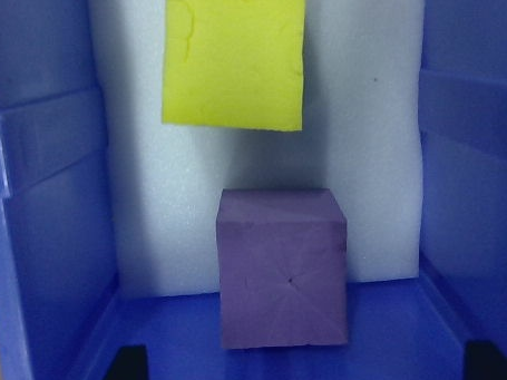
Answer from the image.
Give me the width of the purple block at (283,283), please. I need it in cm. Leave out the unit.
5.6
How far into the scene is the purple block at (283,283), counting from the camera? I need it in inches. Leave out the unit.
9.1
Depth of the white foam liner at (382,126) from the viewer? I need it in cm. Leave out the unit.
28.0
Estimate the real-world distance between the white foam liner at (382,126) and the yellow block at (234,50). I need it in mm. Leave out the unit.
101
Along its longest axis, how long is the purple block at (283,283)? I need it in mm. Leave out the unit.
80
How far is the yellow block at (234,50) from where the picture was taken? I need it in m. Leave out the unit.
0.221
